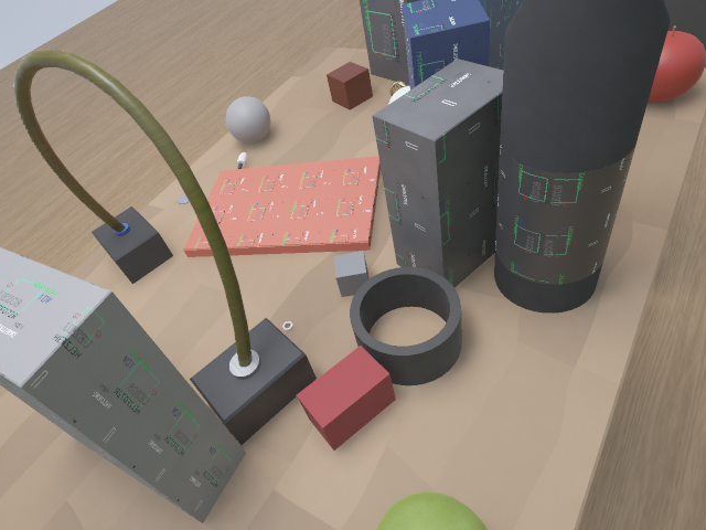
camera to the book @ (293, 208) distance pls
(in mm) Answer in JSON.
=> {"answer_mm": 591}
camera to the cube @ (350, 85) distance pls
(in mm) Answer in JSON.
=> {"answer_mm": 723}
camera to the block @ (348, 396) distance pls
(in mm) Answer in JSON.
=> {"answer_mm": 377}
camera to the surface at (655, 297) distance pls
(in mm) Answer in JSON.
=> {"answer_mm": 1368}
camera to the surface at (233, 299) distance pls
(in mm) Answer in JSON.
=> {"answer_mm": 366}
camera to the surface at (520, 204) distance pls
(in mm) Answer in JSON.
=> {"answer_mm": 377}
